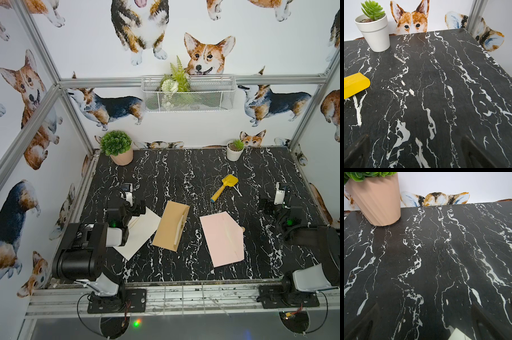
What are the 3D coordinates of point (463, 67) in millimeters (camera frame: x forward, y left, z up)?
(265, -90, 41)

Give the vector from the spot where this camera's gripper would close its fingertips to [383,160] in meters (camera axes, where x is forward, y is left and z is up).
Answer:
(0.039, 0.056, -0.056)

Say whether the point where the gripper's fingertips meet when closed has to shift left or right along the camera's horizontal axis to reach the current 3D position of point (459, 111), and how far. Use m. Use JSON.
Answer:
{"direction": "right", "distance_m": 0.070}

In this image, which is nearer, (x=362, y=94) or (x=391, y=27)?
(x=362, y=94)

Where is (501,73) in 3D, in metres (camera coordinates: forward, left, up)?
(0.255, -0.176, 0.023)

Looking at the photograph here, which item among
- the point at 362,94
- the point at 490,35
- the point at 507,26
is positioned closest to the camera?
the point at 362,94

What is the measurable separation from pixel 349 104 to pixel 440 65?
0.779ft

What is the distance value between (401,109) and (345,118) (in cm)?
11.0

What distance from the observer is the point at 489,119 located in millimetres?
184

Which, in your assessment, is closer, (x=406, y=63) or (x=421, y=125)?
(x=421, y=125)

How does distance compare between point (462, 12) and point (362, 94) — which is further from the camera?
point (462, 12)

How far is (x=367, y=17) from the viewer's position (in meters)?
0.278

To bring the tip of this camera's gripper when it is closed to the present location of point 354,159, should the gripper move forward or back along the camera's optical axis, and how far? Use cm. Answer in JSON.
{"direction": "back", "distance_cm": 2.9}

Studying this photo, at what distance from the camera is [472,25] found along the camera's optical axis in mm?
410

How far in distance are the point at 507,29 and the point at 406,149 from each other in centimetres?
38.7

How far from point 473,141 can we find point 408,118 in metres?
0.119

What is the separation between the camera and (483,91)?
0.720 feet

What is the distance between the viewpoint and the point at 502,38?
0.320 m

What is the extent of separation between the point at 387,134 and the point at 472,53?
11.85 inches

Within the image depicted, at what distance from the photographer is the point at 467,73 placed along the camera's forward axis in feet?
0.820

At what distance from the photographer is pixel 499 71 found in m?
0.259

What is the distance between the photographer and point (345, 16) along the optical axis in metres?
0.311

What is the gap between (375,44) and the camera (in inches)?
10.86

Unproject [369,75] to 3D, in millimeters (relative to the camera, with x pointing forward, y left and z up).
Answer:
(233, 156, 21)

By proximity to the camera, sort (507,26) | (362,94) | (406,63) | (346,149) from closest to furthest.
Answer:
(346,149) → (362,94) → (406,63) → (507,26)

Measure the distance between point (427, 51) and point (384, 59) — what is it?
136 millimetres

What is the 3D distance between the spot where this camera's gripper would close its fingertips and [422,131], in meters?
0.072
